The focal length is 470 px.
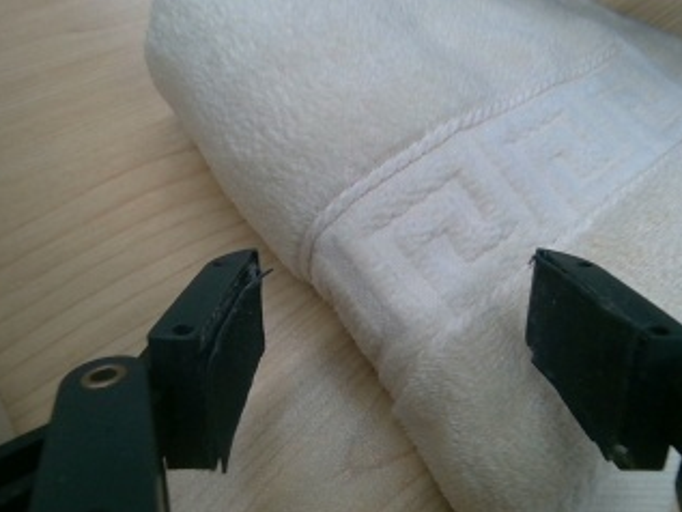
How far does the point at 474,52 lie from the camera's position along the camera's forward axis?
0.154m

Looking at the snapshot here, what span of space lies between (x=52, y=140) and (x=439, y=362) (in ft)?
0.557

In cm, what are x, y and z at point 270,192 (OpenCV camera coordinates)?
(-2.0, -1.8, 13.0)

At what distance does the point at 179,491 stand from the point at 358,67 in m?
0.125

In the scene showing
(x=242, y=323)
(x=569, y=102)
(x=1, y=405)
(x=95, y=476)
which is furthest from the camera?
(x=569, y=102)

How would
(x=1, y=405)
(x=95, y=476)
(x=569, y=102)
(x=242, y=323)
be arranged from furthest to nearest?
(x=569, y=102), (x=1, y=405), (x=242, y=323), (x=95, y=476)

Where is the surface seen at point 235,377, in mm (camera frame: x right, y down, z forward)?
(-19, 22, 84)

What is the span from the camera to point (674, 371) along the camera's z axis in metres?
0.067

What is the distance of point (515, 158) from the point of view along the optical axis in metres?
0.136

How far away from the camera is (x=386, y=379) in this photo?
0.403ft

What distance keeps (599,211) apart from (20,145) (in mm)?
208

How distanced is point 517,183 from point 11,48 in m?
0.228

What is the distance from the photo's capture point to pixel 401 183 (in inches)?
4.87

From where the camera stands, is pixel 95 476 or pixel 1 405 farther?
pixel 1 405

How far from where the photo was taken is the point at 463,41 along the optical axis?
0.156 metres

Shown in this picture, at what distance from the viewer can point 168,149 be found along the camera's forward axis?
0.185 metres

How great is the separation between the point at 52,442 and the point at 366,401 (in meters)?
0.094

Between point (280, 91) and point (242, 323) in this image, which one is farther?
point (280, 91)

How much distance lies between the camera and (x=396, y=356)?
116mm

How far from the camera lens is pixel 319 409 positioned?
0.133 metres

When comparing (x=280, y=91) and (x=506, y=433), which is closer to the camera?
(x=506, y=433)

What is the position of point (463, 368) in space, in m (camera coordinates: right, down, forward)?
(0.030, 0.027, 0.113)

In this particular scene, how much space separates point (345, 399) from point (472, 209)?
0.212ft
